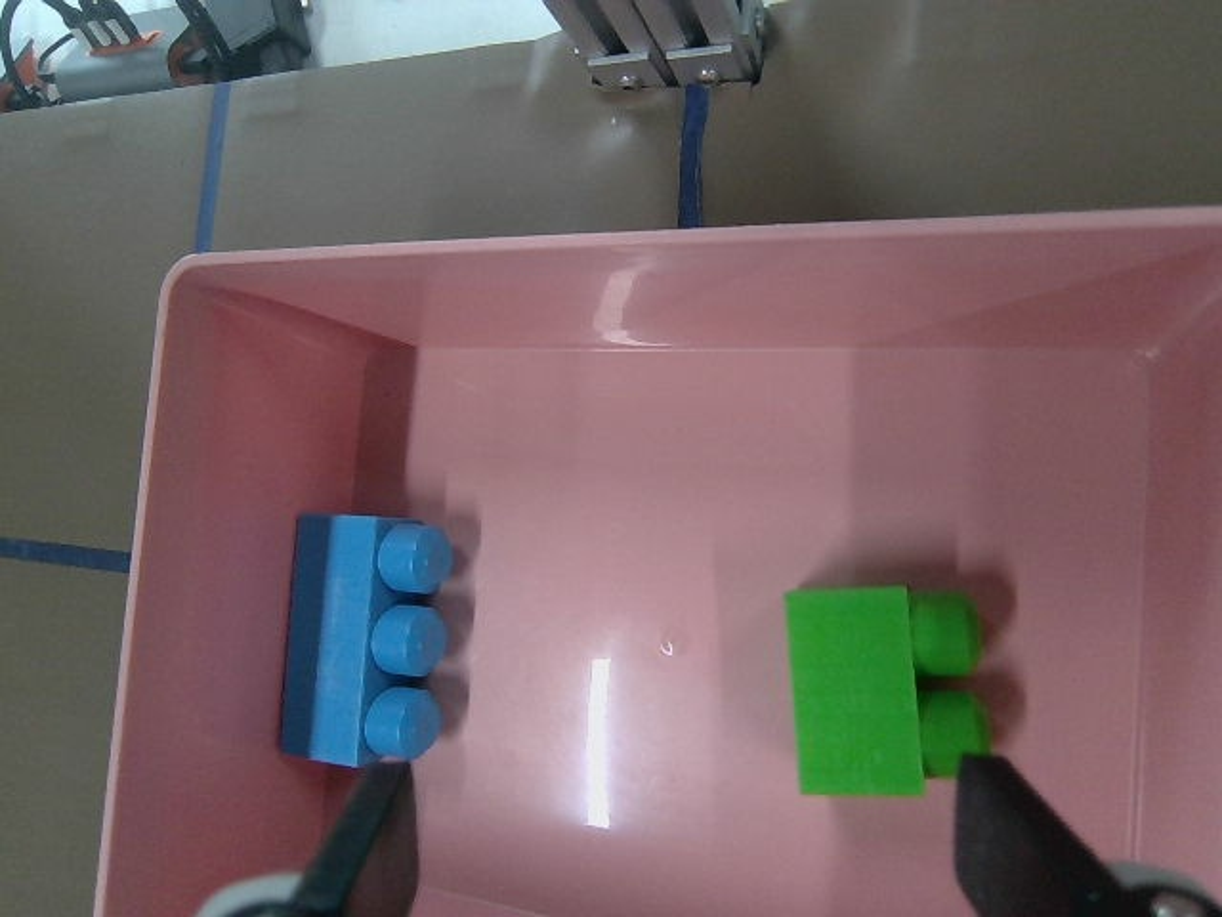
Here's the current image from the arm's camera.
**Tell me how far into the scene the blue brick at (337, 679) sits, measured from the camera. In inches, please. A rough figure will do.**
13 inches

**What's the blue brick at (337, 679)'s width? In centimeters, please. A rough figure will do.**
6 centimeters

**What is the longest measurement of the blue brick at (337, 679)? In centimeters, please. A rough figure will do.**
9 centimeters

